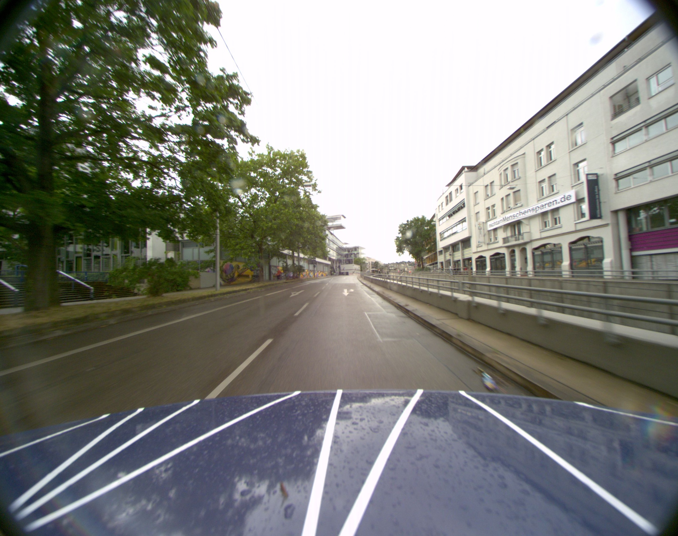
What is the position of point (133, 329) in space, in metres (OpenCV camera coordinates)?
(-6.54, 1.85, 7.54)

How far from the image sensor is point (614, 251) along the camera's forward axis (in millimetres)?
19767

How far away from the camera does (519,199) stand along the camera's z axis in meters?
29.1

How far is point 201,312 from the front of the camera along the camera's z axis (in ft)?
33.7

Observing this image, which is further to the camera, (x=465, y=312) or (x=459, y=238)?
(x=459, y=238)

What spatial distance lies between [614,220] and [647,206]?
76.3 inches

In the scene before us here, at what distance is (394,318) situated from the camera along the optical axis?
26.8ft

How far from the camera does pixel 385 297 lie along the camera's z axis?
13005mm

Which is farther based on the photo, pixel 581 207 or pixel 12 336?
pixel 581 207

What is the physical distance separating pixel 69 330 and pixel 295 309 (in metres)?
6.93

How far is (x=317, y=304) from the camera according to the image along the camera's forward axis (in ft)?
38.5

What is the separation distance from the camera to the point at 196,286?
24893 millimetres

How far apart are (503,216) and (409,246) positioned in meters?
47.0

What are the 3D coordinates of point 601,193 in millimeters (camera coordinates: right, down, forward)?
(22468, -6640, 20509)

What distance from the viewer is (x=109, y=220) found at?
1176cm

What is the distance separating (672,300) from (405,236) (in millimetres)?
64556

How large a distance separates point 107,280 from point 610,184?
43.4 meters

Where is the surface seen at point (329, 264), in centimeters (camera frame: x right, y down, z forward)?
(-344, -186, 7804)

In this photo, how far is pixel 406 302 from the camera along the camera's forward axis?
10769 millimetres

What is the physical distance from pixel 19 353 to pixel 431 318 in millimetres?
10216

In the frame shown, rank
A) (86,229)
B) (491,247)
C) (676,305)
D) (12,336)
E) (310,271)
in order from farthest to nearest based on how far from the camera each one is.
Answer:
(310,271) → (491,247) → (86,229) → (676,305) → (12,336)

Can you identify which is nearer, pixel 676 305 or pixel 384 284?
pixel 676 305

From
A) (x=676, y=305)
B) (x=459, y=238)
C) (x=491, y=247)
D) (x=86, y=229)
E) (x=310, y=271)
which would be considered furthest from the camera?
(x=310, y=271)
